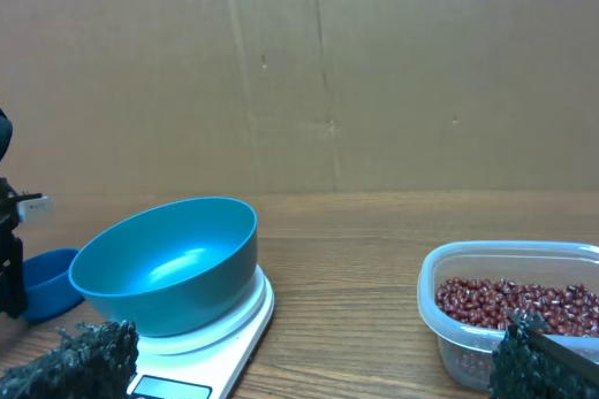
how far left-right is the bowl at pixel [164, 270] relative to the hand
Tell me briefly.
Best guess: 6.8 in left.

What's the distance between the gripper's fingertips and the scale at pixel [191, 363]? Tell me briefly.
About 10.2 in straight-line.

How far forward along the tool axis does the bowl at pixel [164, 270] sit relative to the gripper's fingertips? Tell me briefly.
Roughly 10.4 in ahead of the tips.

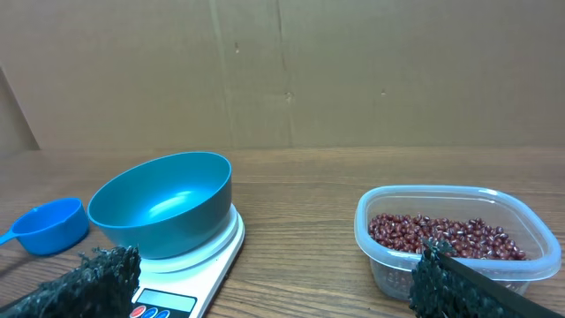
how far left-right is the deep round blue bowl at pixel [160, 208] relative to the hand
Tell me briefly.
Best guess: 6.8 in left.

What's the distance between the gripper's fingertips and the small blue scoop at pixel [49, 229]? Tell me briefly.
About 17.1 in straight-line.

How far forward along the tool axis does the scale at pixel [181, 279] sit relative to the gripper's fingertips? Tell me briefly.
Roughly 6.0 in ahead of the tips.

